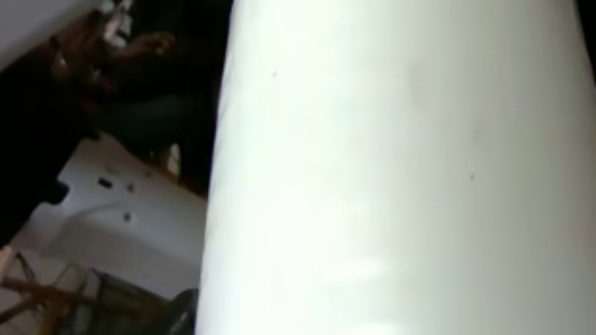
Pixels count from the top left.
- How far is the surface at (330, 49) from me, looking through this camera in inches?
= 3.2
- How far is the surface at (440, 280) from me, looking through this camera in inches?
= 2.6
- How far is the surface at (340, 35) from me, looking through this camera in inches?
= 3.2
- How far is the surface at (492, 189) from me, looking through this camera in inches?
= 2.7
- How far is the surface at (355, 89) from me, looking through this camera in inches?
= 3.0
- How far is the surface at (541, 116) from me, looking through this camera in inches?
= 3.0
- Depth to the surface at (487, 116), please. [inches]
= 2.9
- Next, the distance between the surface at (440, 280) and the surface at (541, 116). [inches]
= 1.0
